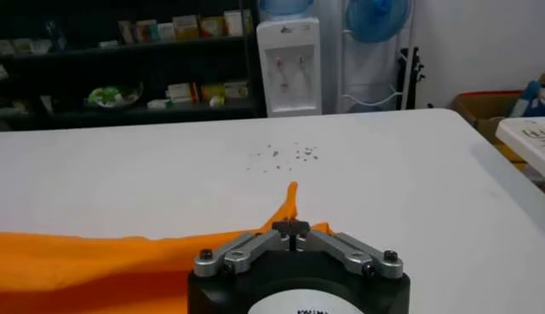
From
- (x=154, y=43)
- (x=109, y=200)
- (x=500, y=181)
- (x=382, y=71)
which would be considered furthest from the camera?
(x=382, y=71)

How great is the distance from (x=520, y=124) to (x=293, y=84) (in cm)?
114.8

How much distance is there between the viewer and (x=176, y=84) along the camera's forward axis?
1766 millimetres

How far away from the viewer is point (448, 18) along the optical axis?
4.951 ft

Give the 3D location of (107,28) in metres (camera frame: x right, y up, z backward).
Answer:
(-1.069, 0.822, -1.757)

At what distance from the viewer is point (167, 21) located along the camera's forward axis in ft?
5.557

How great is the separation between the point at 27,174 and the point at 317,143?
0.537 meters

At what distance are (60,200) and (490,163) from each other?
0.636 m

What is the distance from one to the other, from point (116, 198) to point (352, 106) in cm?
142.0

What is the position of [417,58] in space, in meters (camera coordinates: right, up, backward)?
(0.810, 0.567, -1.580)

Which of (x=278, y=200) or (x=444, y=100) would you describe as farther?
(x=444, y=100)

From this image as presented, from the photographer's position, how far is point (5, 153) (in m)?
0.610

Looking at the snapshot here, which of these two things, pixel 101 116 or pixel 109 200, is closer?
pixel 109 200

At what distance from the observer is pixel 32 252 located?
10.41 inches

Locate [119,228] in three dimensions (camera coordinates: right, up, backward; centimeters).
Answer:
(-20.2, -9.0, -35.8)

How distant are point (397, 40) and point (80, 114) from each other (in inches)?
78.85

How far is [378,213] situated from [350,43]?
1.548 m

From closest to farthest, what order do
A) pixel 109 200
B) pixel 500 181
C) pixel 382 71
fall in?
pixel 500 181
pixel 109 200
pixel 382 71

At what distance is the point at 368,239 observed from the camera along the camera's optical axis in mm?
297

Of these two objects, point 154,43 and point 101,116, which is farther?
point 101,116

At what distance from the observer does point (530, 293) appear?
23.0 centimetres

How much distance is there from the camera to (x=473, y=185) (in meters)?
0.348

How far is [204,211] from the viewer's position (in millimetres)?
368
